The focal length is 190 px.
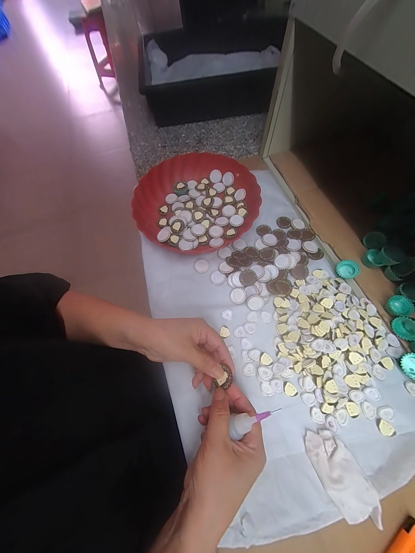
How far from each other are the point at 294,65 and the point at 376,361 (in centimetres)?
49.1

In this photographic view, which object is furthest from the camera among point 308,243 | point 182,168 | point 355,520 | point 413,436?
point 182,168

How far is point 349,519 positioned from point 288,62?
627 millimetres

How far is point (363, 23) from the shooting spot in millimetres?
190

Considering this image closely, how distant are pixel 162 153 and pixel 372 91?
474 millimetres

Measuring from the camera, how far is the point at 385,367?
0.884 ft

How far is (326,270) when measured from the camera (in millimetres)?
335

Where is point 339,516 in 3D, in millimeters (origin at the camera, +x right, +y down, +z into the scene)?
(146, 265, 210)

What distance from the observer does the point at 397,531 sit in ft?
0.680

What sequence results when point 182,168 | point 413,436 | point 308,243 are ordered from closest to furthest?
point 413,436
point 308,243
point 182,168

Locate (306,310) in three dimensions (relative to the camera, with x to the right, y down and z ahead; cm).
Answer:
(15.7, 5.4, 30.2)

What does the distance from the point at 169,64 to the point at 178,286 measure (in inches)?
27.53

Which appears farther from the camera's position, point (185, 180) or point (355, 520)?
point (185, 180)

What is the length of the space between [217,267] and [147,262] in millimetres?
135

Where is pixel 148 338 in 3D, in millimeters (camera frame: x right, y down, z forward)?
(-73, 76, 234)

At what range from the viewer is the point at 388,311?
0.293m

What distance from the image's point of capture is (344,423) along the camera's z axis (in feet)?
0.808

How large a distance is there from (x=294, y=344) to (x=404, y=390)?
0.149m

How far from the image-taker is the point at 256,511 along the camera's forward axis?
0.214 metres

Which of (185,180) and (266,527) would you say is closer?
(266,527)

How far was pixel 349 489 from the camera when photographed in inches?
8.33

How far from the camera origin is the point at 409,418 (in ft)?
0.796

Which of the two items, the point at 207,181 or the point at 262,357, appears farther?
the point at 207,181
